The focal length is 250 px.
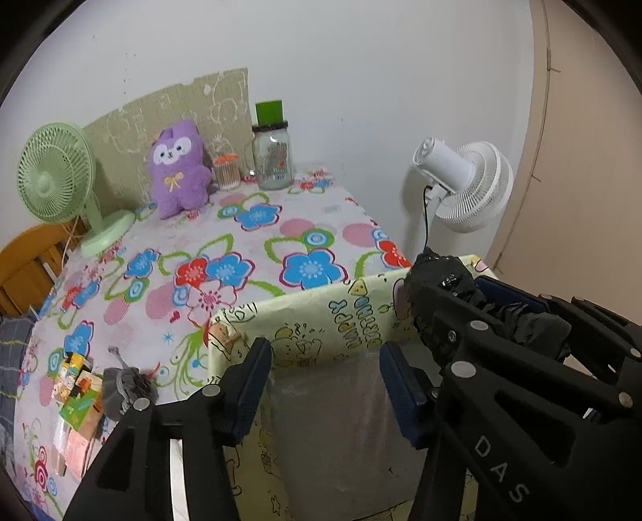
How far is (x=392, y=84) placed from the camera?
0.49 metres

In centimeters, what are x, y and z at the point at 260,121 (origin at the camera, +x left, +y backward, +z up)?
(12.3, -39.4, 30.6)

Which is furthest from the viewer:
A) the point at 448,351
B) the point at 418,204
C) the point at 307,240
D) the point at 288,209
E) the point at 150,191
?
the point at 418,204

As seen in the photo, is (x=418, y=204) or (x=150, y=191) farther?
(x=418, y=204)

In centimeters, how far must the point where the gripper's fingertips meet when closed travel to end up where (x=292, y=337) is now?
3.6

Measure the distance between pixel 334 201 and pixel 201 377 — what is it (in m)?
0.36

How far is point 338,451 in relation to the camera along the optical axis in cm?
14.8

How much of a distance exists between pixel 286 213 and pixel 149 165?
352 millimetres

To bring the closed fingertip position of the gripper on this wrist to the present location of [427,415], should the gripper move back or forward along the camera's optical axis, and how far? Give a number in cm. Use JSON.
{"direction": "back", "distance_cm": 7.0}

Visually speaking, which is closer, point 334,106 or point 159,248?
point 159,248

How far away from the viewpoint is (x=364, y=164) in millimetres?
655

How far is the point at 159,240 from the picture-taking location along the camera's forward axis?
0.38 m

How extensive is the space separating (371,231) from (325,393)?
25.9cm

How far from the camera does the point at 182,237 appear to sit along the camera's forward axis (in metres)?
0.38

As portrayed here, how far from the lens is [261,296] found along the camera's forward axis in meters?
0.28

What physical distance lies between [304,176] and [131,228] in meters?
0.42

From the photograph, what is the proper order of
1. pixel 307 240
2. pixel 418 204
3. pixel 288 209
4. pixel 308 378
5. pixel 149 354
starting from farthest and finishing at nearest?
pixel 418 204
pixel 288 209
pixel 307 240
pixel 149 354
pixel 308 378

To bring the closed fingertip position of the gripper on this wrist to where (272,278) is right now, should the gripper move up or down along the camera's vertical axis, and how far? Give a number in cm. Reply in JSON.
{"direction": "up", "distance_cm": 3.6}

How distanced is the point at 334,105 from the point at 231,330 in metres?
0.61

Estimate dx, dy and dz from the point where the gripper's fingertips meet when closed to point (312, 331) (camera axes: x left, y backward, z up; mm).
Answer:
(7, -30, 1)

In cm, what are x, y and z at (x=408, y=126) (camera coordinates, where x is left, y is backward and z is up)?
(-25.0, -59.5, 45.5)

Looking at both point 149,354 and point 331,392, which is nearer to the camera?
point 331,392

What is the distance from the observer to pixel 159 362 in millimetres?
212

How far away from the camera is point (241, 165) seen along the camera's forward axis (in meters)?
0.54

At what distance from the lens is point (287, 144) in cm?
43.1

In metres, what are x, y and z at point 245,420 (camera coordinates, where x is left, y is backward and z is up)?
(0.025, -0.068, -0.045)

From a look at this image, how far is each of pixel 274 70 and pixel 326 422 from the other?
0.65 m
